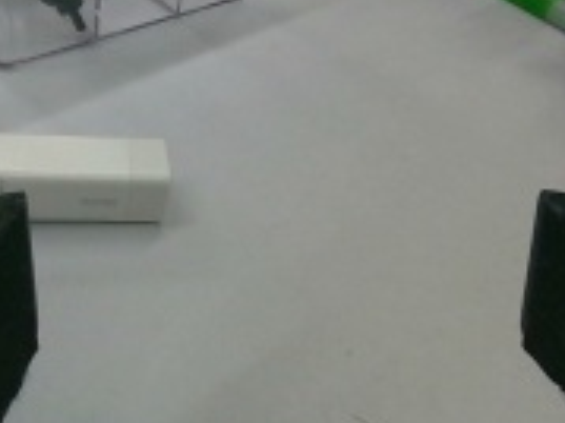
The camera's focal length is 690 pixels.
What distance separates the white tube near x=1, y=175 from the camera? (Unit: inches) 7.0 in
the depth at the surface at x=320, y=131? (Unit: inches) 10.1 in
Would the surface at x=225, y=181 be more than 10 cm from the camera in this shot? Yes
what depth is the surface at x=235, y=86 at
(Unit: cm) 26.3 cm
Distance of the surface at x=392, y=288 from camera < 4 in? No
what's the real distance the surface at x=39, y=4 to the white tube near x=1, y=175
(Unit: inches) 3.2 in
